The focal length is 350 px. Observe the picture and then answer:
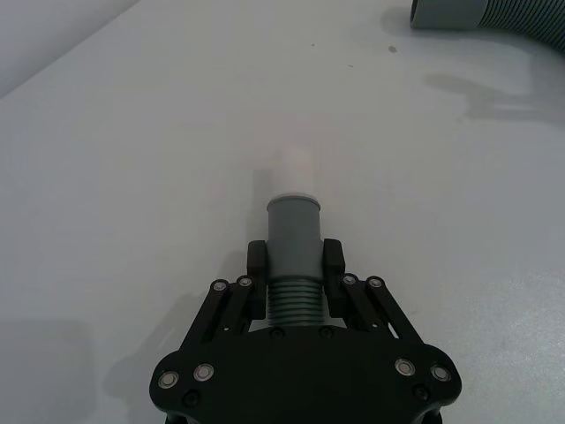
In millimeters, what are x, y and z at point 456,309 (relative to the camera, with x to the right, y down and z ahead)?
(81, 45, 160)

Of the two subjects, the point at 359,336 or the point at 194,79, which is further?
the point at 194,79

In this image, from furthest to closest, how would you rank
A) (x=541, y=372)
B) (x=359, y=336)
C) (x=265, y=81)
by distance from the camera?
(x=265, y=81)
(x=541, y=372)
(x=359, y=336)

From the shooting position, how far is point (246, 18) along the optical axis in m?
0.24

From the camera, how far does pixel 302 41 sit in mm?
228

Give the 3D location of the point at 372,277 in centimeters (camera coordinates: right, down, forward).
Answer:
(3.8, 2.7, 14.5)

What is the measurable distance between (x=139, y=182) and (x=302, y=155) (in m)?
0.09

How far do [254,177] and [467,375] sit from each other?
0.14m

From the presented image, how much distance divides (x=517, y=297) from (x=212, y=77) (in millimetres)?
211

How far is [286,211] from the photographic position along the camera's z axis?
0.520 feet

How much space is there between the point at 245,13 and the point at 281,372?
24.3 centimetres

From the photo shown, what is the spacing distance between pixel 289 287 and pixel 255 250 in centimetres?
2.2

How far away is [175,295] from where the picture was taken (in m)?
0.17

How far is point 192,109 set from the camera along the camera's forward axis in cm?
21.2

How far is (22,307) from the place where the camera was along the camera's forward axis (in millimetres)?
160

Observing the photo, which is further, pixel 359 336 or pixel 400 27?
pixel 400 27

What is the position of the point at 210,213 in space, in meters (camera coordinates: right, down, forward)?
(-0.038, 0.000, 0.185)

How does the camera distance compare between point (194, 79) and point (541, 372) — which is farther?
point (194, 79)

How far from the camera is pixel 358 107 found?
0.21m

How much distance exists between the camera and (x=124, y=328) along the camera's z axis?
159mm

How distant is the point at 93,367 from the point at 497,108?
268mm

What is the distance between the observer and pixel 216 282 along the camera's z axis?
14.2 cm

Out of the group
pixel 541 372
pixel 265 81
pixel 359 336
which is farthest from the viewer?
pixel 265 81
